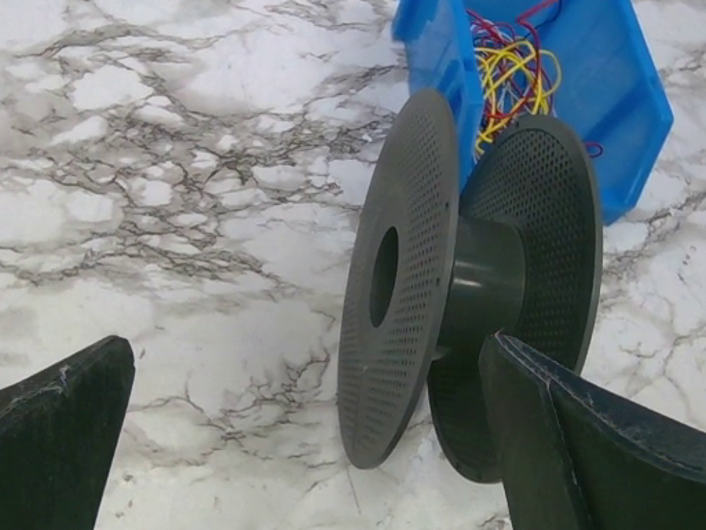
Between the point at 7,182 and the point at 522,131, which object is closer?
the point at 522,131

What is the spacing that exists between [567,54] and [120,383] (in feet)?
1.61

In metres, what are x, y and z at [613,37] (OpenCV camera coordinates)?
(0.198, -0.173, 0.459)

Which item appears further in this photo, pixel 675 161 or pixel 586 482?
pixel 675 161

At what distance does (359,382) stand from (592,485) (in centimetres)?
22.3

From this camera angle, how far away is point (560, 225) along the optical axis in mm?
271

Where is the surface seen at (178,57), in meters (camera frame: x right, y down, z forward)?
(-0.140, -0.167, 0.476)

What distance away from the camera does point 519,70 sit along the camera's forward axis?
52.9 centimetres

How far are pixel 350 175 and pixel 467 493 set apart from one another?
9.65 inches

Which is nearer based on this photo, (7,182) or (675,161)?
(7,182)

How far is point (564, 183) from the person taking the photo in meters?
0.27

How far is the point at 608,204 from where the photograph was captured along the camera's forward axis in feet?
1.46

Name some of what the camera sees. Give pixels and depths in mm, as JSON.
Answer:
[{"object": "spool", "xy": [467, 282], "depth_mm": 291}, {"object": "blue bin", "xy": [630, 90], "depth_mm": 437}]

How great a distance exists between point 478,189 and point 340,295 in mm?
120

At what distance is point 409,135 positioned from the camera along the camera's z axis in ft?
0.98

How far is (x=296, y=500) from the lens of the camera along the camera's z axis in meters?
0.36

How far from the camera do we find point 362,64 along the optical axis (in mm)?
518

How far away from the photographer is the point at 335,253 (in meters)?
0.43
